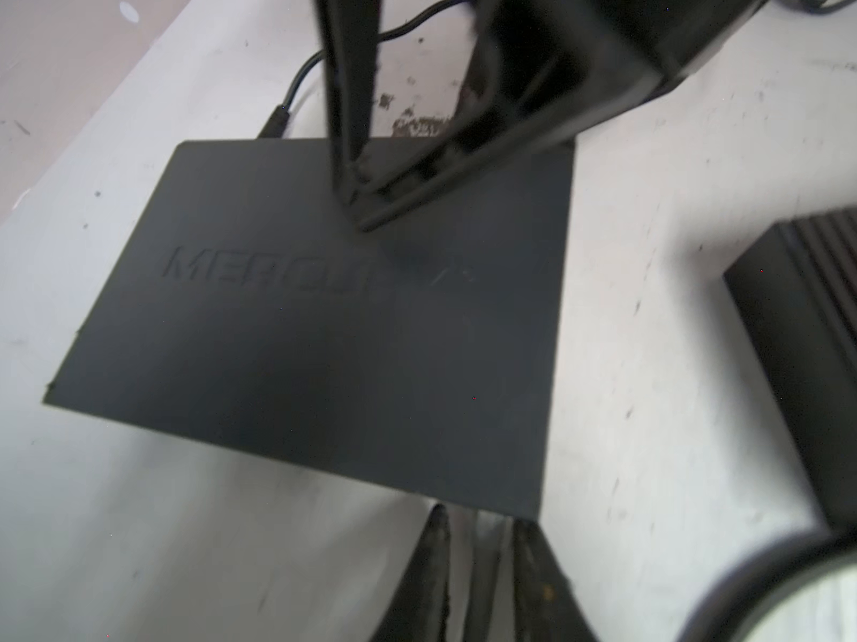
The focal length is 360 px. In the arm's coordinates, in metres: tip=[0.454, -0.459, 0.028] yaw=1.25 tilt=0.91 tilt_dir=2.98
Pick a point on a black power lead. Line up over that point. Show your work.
Black power lead: pixel (274, 128)
Where the gripper would land: (478, 520)
Error right in the picture ≈ -0.095 m
Error up in the picture ≈ 0.153 m
Picture right, in the arm's axes = (cos(yaw), sin(yaw)) = (cos(1.25), sin(1.25)) = (0.315, 0.949)
Picture up, in the arm's axes = (-sin(yaw), cos(yaw)) = (-0.949, 0.315)
Move = error right × picture right + error up × picture up = -0.095 × (0.315, 0.949) + 0.153 × (-0.949, 0.315) = (-0.175, -0.042) m
Target = tip + move = (0.454, -0.459) + (-0.175, -0.042) = (0.279, -0.501) m
Length of the move = √((-0.175)² + (-0.042)²) = 0.180 m
Lined up before the move (within 0.02 m)? 0.180 ≥ 0.02, so no
